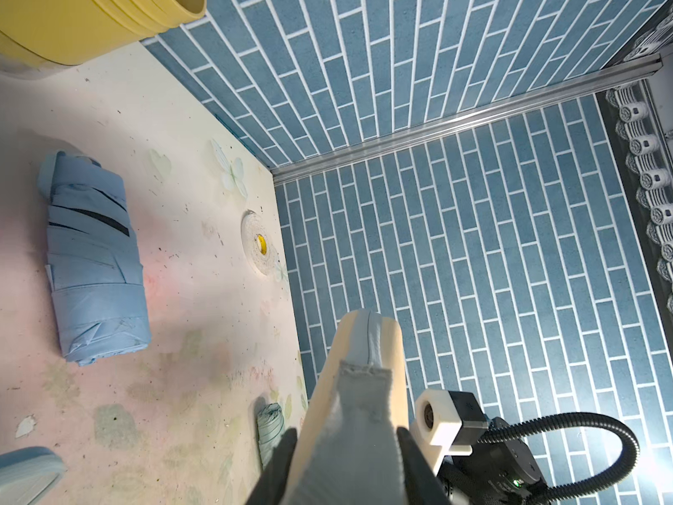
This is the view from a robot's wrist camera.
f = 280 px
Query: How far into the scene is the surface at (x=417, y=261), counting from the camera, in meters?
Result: Roughly 0.736 meters
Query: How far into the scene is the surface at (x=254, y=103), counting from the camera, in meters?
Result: Roughly 0.564 meters
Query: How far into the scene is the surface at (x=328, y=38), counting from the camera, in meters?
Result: Roughly 0.469 meters
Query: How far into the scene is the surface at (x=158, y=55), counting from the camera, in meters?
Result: Roughly 0.440 meters
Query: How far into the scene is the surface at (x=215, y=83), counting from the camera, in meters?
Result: Roughly 0.505 meters
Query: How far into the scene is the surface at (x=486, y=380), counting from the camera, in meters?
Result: Roughly 0.665 meters
